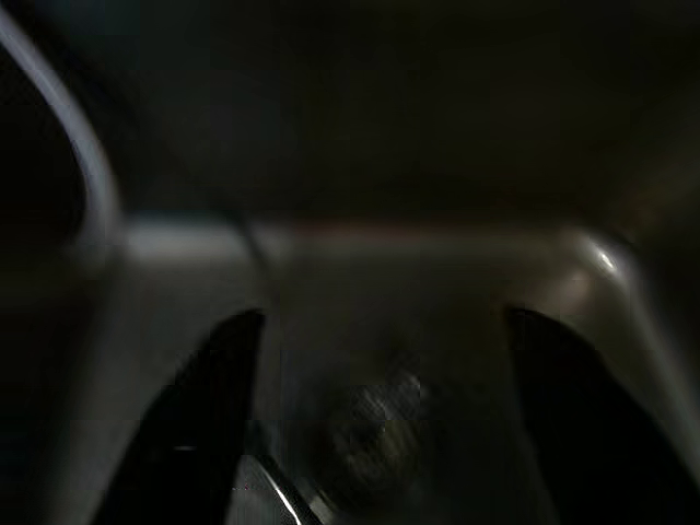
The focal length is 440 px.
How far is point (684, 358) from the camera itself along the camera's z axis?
0.287 m

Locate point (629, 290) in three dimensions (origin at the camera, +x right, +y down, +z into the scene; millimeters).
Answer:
(199, 24, 312)

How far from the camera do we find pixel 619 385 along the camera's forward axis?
7.5 cm

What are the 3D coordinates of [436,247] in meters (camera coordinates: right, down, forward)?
(0.064, -0.006, 0.326)

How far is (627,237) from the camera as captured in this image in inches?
12.20

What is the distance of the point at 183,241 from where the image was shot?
301mm

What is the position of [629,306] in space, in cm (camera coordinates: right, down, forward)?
(19.7, 3.6, 31.0)

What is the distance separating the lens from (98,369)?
0.287 meters

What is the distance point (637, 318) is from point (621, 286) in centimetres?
2.5

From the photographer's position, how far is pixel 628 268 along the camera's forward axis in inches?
12.34

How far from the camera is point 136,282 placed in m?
0.301

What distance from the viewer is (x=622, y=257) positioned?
316 mm

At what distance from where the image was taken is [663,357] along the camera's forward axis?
0.293m
